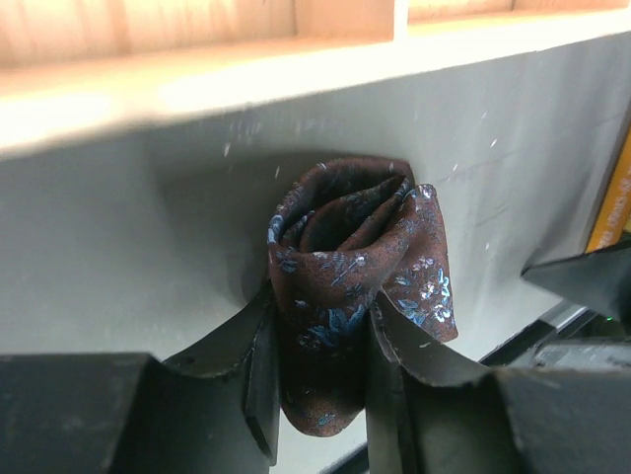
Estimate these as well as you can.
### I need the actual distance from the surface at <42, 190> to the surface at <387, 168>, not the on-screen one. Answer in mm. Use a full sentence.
Measured in 3D, the distance from the surface at <42, 190> to the surface at <387, 168> is 121 millimeters.

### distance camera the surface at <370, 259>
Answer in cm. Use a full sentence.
The surface at <370, 259> appears at a camera distance of 10.3 centimeters.

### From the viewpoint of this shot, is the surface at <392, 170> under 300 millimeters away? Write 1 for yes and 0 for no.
1

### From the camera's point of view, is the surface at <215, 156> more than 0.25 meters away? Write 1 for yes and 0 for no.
0

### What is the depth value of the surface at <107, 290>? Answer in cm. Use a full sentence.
Along the camera's viewing axis, the surface at <107, 290> is 12.4 centimeters out.

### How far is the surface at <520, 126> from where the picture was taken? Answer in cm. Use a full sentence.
Seen from the camera, the surface at <520, 126> lies at a depth of 21.3 centimeters.

